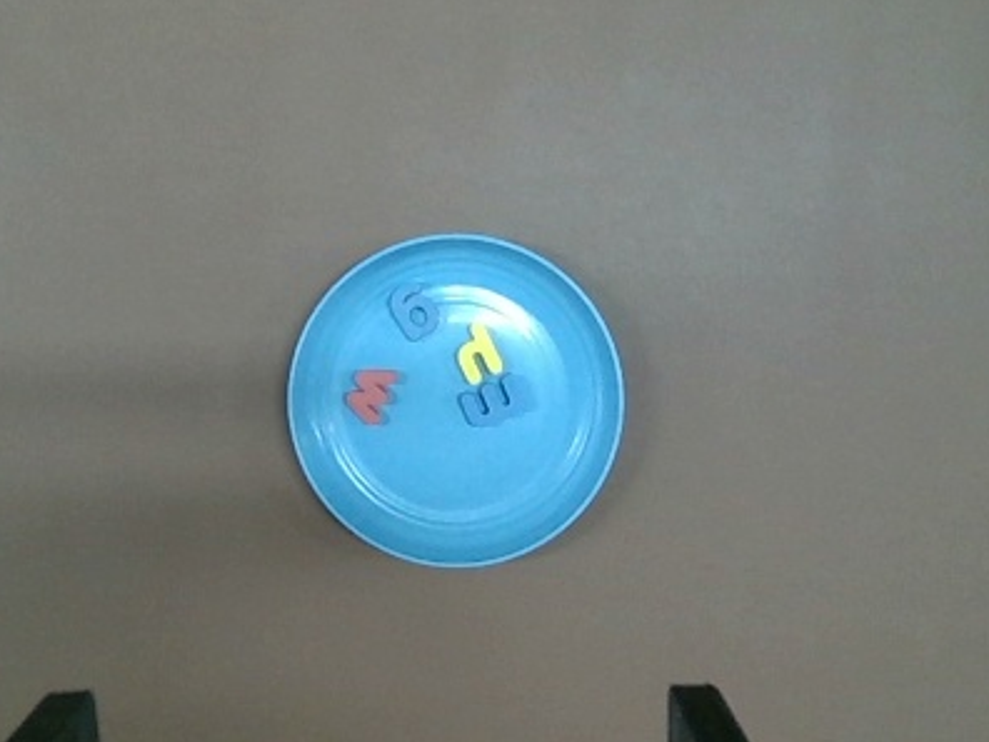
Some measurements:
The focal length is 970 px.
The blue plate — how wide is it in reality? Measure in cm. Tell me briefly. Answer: 19.6cm or so.
